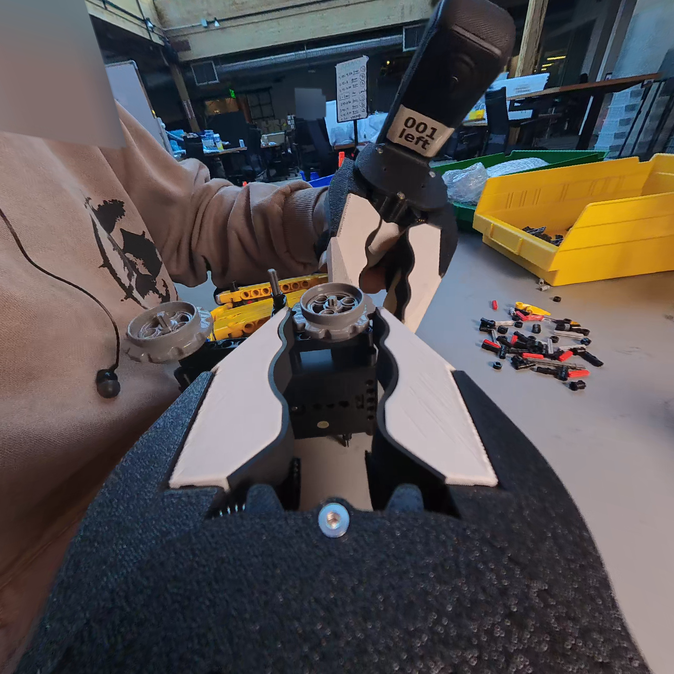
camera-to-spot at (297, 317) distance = 13.3 cm.
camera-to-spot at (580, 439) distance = 19.7 cm.
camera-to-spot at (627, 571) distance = 14.0 cm.
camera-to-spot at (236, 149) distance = 409.7 cm.
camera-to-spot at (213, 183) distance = 35.6 cm.
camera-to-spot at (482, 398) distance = 8.3 cm.
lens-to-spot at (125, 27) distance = 494.6 cm.
